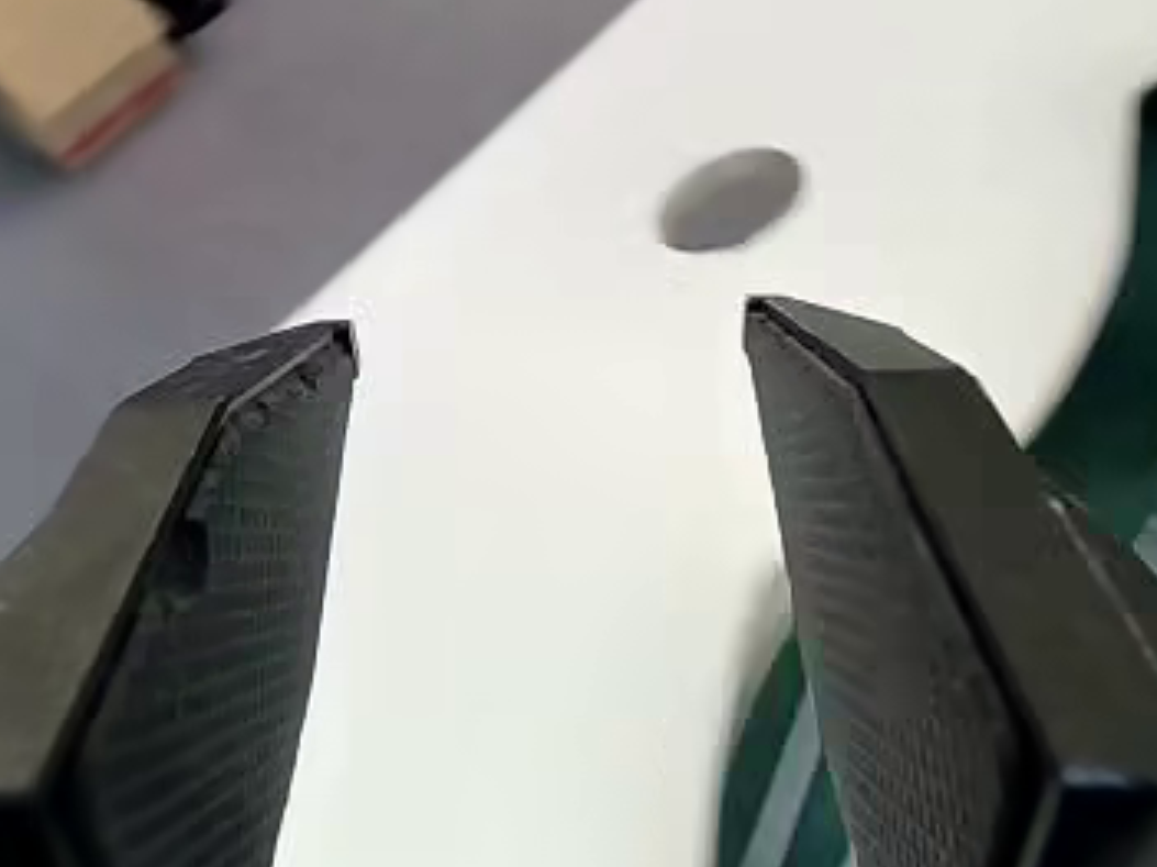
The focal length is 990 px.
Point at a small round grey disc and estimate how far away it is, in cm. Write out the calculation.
Pixel: (743, 192)
Edges: (660, 235), (799, 166)
Size in pixels = sqrt((799 - 660)^2 + (235 - 166)^2) = 155 px
Actual size ≈ 5.9 cm
Distance = focal length * actual size / size in pixels = 990 * 5.9 / 155 = 37.7 cm
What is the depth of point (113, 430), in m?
0.072
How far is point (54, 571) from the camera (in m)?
0.061
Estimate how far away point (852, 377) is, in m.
0.075
